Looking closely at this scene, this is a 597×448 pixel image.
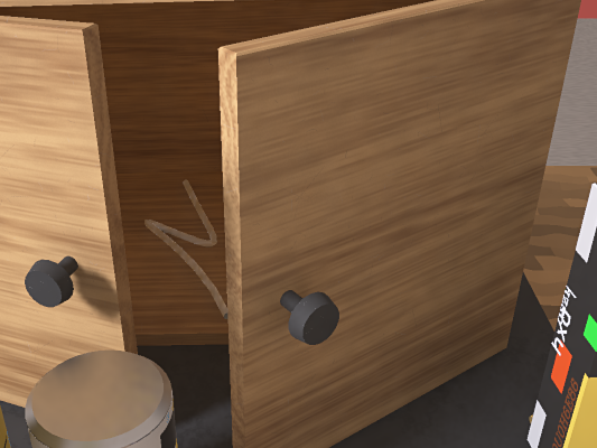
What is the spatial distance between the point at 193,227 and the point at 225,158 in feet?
1.214

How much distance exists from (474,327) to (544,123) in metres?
0.148

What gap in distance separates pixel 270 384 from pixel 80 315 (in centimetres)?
12.3

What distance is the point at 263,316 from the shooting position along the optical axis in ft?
1.247

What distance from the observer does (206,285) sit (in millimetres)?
606

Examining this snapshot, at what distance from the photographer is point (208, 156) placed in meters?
0.797

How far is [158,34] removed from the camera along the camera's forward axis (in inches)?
28.59

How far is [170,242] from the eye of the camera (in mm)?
662

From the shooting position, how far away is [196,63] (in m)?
0.744

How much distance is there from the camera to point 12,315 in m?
0.448

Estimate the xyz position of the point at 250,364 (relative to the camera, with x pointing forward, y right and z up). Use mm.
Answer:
(389, -26, -76)

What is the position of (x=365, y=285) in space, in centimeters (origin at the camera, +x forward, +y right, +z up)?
(42.4, 3.8, -3.5)

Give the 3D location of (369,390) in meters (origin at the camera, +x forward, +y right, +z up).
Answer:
(0.473, 0.045, -0.107)

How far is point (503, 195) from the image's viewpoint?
0.475 m

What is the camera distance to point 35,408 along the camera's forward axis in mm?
345
